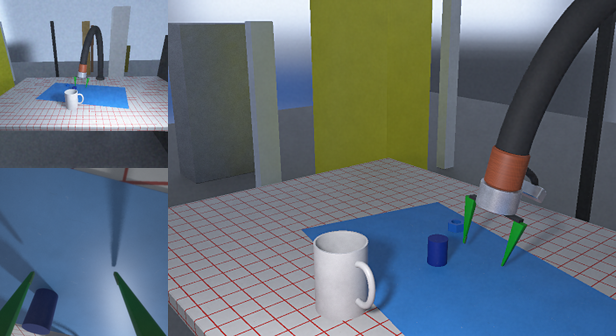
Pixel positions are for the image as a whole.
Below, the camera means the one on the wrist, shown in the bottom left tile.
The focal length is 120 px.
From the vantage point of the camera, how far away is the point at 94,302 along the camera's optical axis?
198 mm

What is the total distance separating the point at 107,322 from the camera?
0.24 m

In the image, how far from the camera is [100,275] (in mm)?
153

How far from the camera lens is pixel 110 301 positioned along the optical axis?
0.19 metres

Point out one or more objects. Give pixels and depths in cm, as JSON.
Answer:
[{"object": "cylinder", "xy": [41, 312], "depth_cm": 15.9}]

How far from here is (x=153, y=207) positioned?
0.10 m

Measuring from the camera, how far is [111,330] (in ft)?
0.86

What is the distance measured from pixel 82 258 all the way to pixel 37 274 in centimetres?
6.9

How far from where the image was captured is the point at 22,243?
128 millimetres

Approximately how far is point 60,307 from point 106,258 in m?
0.14

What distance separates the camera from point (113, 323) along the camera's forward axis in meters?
0.24

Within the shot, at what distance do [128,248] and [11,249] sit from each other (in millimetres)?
124

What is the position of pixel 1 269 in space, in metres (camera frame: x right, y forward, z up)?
(-0.111, 0.162, -0.024)

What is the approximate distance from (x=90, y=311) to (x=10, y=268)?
145mm

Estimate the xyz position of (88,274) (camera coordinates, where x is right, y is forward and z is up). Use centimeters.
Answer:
(0.5, 15.4, -2.7)
